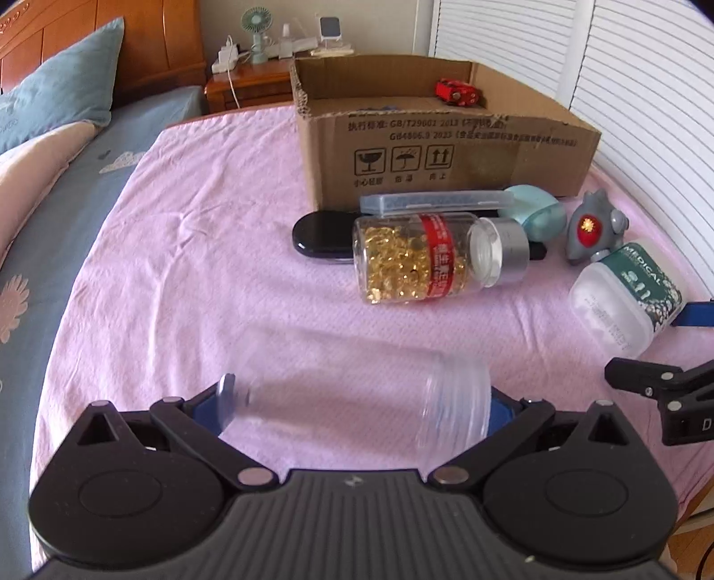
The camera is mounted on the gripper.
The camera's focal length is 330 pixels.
what depth is the cardboard box at 446,147 at
I need it in centimeters. Format: JSON
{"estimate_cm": 20.0}

The teal case at 536,210 is how far from the camera, in centimeters? Format: JSON
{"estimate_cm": 19.7}

Between the red toy car at 458,92 and the surface at 345,337, what's closest to the camera? Format: JSON
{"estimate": "surface at 345,337"}

